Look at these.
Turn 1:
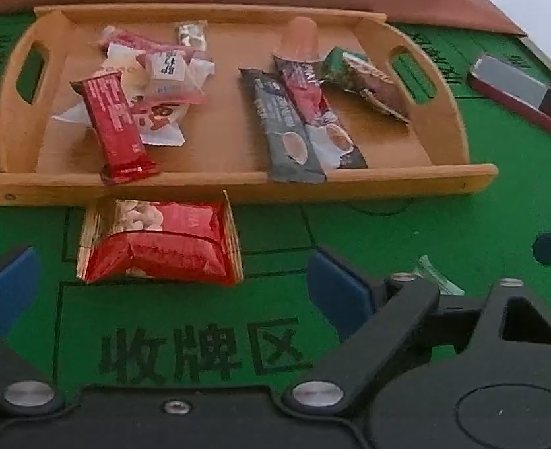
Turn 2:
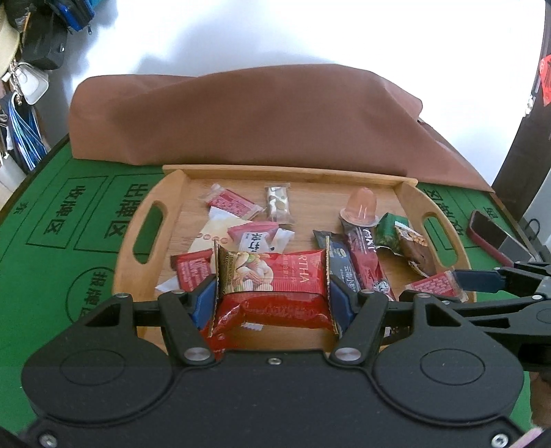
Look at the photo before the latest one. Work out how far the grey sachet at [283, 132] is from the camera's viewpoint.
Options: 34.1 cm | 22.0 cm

34.1 cm

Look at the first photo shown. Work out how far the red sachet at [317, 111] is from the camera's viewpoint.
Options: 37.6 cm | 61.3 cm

37.6 cm

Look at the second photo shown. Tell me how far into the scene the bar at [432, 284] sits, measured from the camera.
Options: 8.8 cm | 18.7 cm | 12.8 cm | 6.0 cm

18.7 cm

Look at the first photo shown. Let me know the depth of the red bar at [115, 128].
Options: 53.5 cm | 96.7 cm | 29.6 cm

29.6 cm

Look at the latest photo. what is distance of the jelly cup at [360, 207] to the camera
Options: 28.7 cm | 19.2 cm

28.7 cm

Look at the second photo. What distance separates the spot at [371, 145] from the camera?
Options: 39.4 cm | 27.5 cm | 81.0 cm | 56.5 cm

39.4 cm

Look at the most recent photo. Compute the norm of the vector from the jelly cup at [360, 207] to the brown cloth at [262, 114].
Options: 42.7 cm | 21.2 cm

21.2 cm

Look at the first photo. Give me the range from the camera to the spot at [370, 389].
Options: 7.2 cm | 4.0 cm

7.2 cm

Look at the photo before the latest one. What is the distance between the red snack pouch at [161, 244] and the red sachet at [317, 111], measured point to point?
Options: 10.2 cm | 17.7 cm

17.7 cm

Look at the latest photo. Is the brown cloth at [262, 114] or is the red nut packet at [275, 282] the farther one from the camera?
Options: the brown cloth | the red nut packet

the brown cloth

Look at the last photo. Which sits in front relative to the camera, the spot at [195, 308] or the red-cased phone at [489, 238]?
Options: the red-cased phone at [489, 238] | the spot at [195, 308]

the spot at [195, 308]

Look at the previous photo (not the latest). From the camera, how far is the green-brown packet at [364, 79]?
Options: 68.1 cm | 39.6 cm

39.6 cm

